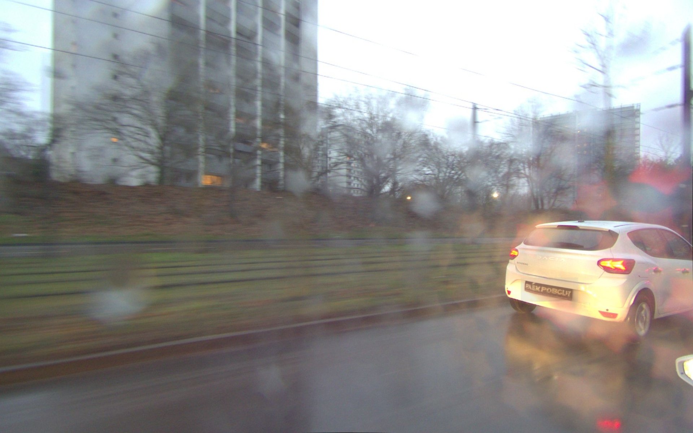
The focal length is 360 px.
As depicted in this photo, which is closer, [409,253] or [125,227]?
[409,253]

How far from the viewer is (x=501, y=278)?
4.78m

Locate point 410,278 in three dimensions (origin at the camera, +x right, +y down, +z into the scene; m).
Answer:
(1.31, 1.21, 7.56)

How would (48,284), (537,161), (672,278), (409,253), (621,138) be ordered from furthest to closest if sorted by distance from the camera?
(537,161) → (621,138) → (409,253) → (48,284) → (672,278)

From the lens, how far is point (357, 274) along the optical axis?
27.2 feet

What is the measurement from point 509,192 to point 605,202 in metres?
42.6

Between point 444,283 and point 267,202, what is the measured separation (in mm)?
23017

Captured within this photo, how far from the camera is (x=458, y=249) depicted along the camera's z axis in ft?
51.7

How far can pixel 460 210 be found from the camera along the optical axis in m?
39.3

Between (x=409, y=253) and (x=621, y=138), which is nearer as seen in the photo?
(x=409, y=253)

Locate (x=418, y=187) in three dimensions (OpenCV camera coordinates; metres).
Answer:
(7.91, -3.47, 40.46)

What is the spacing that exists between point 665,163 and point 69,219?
47.7m

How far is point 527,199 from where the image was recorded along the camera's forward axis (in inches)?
949

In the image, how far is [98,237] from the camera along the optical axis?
60.7 ft

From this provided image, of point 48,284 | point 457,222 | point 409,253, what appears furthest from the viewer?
point 457,222

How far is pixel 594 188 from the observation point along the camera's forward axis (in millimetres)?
11049

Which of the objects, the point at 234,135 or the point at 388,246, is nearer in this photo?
the point at 388,246

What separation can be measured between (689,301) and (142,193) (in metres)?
27.1

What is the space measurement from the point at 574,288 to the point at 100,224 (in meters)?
23.6

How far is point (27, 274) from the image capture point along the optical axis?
766 centimetres

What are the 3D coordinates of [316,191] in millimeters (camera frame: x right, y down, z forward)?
(-3092, -2448, 32970)

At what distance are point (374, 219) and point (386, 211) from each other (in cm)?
259

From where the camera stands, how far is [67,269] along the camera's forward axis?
28.2ft
